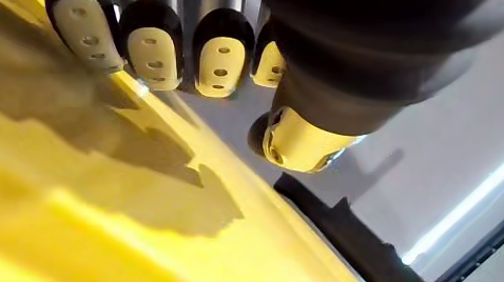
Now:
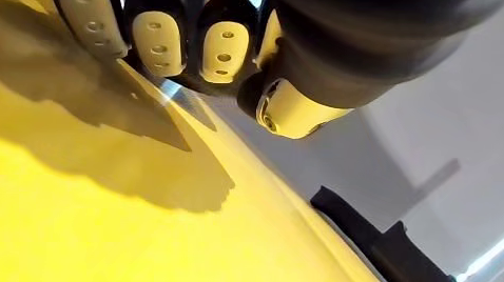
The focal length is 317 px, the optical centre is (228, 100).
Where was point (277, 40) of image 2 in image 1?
moved
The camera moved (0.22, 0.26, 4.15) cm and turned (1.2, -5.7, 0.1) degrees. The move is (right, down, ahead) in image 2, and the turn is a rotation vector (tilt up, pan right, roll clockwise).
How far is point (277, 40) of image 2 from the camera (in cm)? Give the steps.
Same point in image 1: it moved, so can't triangulate
Depth by eye ≈ 9.4 cm
